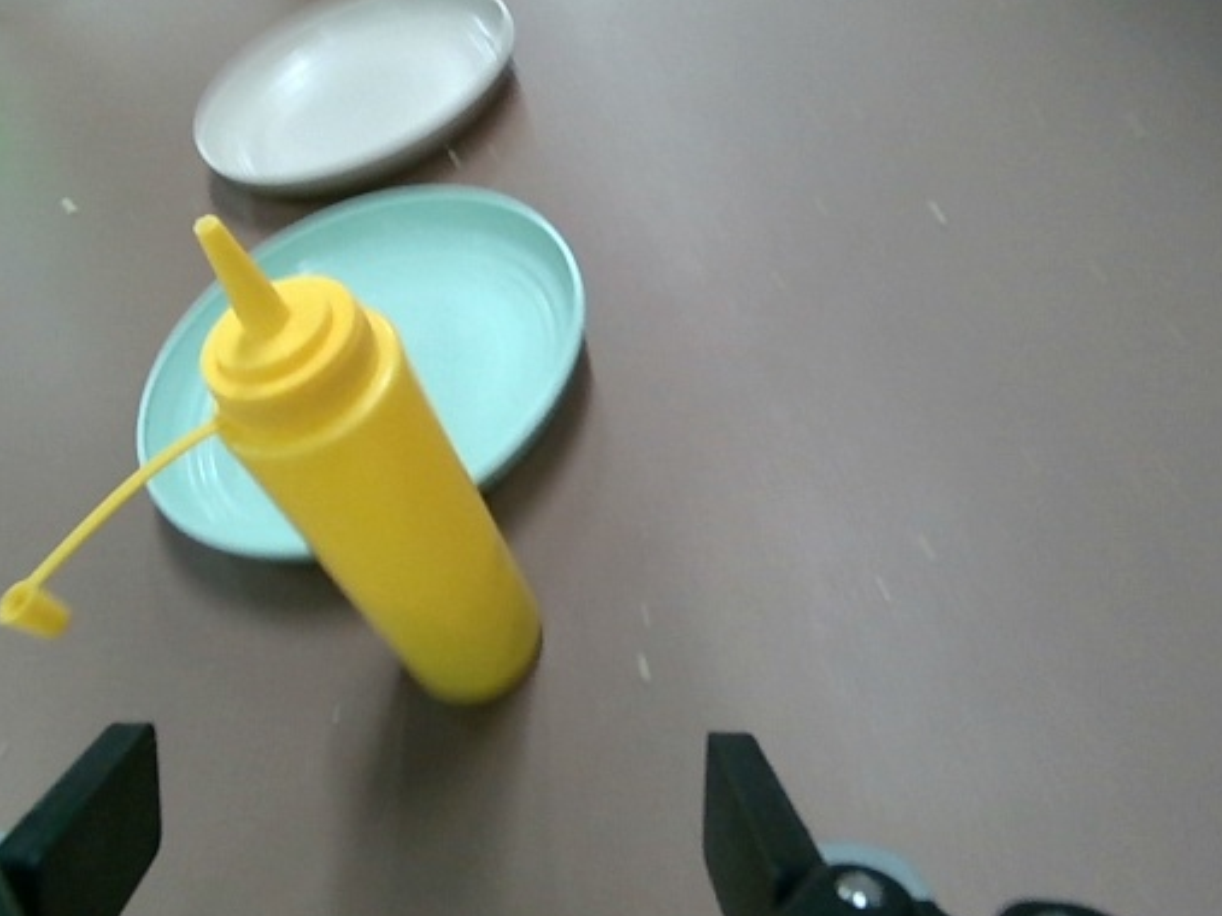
A card covers exactly one half of the image, right or left. Which half must it be if the yellow squeeze bottle at 329,418 is showing? Format: JSON
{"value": "right"}
Pushed sideways the long way to the frame's border, which border does the yellow squeeze bottle at 329,418 hit, left or right? Format: JSON
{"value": "right"}
